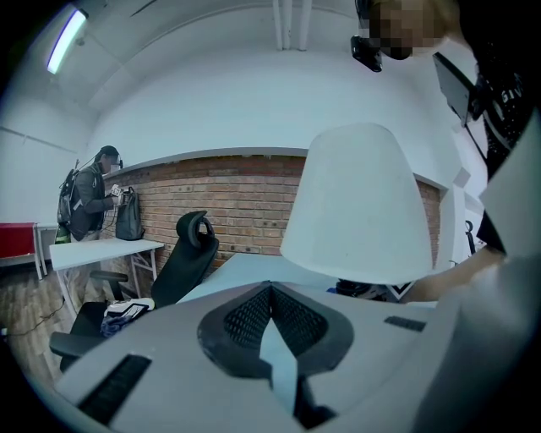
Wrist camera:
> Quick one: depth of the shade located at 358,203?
about 10.1 cm
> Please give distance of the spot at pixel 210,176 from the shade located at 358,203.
about 97.0 cm
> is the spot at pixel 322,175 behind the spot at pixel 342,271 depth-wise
yes
